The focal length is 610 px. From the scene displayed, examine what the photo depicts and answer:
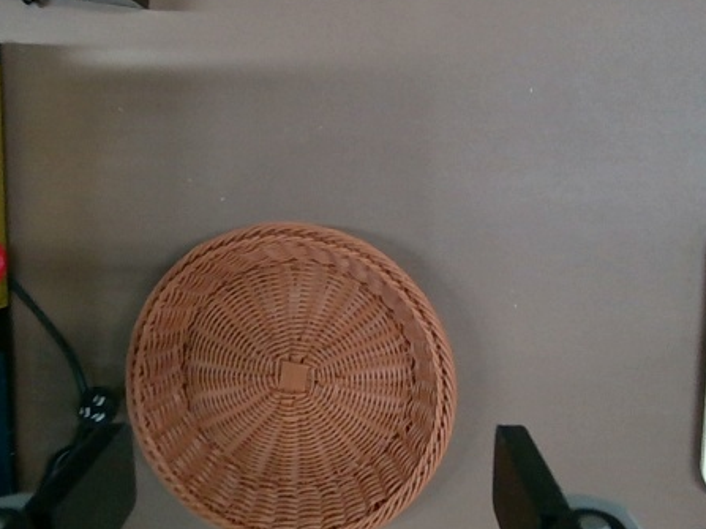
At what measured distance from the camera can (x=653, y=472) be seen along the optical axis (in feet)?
1.899

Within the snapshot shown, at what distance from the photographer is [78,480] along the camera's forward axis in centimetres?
12.2

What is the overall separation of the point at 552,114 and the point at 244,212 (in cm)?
29.8

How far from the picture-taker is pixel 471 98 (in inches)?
21.58

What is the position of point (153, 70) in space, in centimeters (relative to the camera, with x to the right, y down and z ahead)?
(-18.7, -18.3, 57.1)

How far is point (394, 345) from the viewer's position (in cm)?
56.7

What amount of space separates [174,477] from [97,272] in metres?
0.208

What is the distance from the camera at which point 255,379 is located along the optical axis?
58.4 cm

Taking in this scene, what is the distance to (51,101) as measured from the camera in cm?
58.3

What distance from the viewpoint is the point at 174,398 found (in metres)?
0.584

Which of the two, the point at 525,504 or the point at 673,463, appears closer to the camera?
the point at 525,504

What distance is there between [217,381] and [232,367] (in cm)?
2.1

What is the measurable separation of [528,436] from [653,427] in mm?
514

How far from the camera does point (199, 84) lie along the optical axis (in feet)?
1.865

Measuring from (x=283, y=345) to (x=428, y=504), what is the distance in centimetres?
21.1

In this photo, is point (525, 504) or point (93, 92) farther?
point (93, 92)

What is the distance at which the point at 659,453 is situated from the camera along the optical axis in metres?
0.576

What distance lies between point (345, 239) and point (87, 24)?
32.4cm

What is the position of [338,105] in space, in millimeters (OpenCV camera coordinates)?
(-13, -147, 559)

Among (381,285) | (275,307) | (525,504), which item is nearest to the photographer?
(525,504)

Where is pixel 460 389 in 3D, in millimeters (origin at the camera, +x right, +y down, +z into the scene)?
(102, 118, 584)

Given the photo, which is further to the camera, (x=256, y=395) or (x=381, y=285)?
(x=256, y=395)

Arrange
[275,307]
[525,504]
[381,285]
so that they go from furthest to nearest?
[275,307] → [381,285] → [525,504]
